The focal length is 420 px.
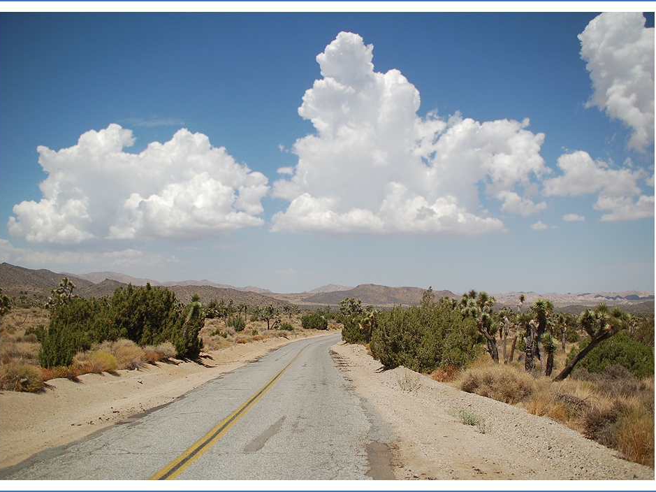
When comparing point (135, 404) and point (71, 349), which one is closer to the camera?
point (135, 404)

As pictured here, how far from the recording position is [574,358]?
2109cm

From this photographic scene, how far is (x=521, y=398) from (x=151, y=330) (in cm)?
2232

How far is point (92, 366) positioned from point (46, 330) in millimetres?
15268

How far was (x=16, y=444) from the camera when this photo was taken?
8630 millimetres

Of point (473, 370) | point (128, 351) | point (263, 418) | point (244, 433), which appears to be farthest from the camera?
point (128, 351)

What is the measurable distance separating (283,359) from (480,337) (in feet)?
48.1

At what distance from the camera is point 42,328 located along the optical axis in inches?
1134

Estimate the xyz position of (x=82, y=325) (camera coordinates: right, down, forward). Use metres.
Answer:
(-14.35, 4.63, 24.37)

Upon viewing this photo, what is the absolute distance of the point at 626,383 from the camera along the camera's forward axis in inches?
632

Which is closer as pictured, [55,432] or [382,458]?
[382,458]

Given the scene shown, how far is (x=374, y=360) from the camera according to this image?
32.8 meters

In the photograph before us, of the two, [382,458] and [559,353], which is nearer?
[382,458]

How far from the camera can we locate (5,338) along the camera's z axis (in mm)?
32280

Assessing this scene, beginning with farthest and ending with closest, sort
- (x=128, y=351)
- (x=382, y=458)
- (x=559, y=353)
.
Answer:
(x=559, y=353), (x=128, y=351), (x=382, y=458)

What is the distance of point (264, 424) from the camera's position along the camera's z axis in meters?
9.91

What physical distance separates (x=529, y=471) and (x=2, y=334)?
4225cm

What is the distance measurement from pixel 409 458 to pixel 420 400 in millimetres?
7351

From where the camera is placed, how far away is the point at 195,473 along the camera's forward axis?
21.0 ft

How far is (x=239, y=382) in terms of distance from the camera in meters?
18.8

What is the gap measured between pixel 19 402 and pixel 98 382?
5080 mm

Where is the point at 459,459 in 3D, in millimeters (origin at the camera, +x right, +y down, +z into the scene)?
(2359, 3836, 7588)

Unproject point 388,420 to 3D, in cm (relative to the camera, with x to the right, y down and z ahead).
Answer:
(155, 449, 1086)
